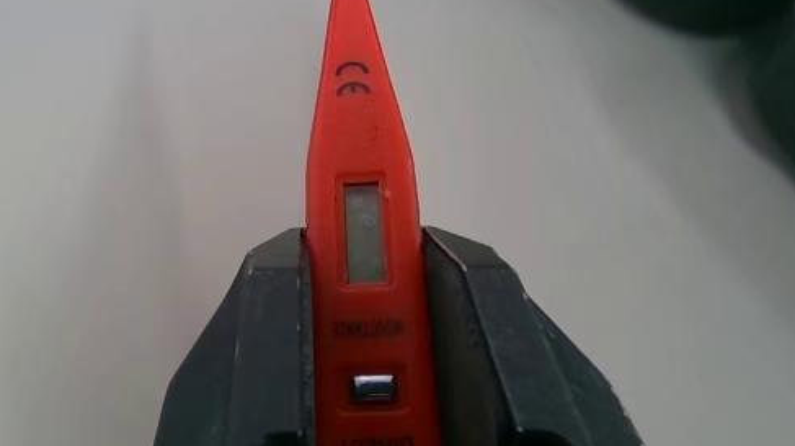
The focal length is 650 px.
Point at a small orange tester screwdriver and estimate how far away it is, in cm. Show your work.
Location: (358, 236)
Edge pixels: (309, 252), (420, 249)
Size in the image = sqrt((420 - 309)^2 + (252 - 249)^2) = 111 px
Physical size ≈ 1.5 cm
Depth = focal length * physical size / size in the image = 650 * 1.5 / 111 = 8.8 cm
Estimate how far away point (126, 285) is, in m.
0.136
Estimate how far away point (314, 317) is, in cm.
8.3
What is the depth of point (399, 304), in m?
0.082
